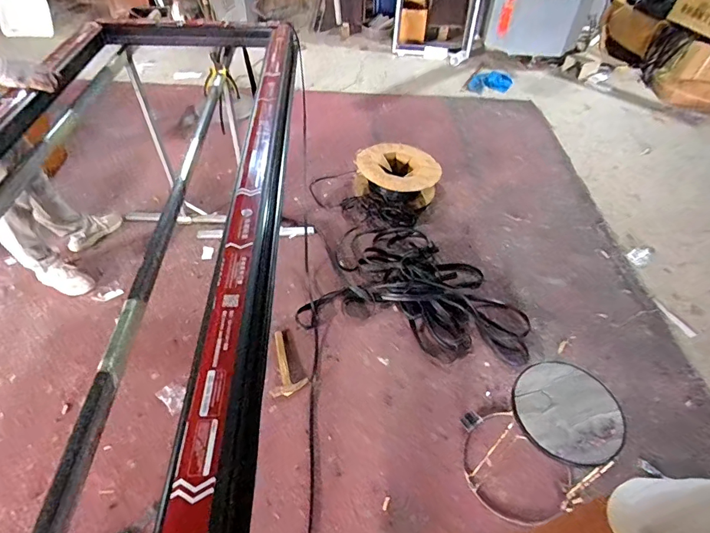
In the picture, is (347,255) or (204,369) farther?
(347,255)

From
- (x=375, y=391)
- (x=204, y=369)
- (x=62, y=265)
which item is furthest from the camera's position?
(x=62, y=265)

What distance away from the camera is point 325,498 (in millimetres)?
1365

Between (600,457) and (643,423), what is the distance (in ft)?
2.259

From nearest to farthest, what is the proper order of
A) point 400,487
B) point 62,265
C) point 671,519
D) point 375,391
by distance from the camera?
point 671,519, point 400,487, point 375,391, point 62,265

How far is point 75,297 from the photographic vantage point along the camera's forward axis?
1865 millimetres

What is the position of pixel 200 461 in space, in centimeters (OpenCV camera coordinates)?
(-19.6, 24.7, 54.1)

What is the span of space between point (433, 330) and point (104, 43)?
169.0 cm

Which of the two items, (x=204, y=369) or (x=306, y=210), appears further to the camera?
(x=306, y=210)

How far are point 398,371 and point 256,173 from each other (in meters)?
1.010

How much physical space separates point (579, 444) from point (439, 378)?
0.644m

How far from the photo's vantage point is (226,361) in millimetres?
639

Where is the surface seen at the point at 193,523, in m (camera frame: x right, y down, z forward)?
(-0.187, 0.298, 0.495)

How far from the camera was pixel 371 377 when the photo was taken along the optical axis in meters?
1.637

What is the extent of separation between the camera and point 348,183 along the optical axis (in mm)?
2469

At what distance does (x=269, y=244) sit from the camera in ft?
2.921

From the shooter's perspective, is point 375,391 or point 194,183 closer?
point 375,391

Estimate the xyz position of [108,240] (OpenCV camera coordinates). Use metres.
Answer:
(-1.199, -0.125, 2.072)

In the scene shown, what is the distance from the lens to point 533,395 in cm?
116.9

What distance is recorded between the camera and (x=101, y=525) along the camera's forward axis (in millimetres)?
1283

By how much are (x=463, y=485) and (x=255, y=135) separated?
125.5 centimetres

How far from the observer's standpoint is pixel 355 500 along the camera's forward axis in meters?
1.373

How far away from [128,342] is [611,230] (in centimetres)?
242.6
